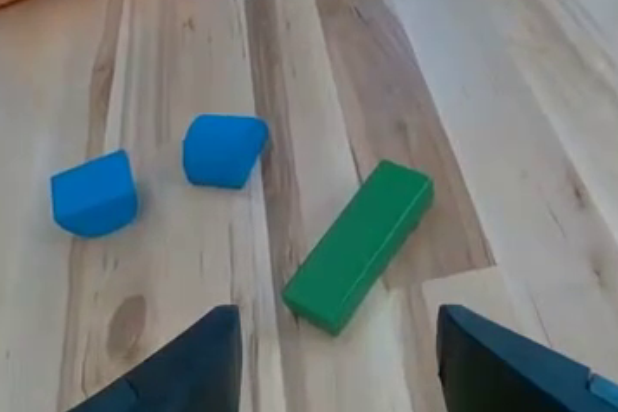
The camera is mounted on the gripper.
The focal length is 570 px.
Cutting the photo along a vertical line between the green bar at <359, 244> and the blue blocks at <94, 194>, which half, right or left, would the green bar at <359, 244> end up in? Right
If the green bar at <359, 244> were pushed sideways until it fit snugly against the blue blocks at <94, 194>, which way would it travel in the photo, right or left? Left
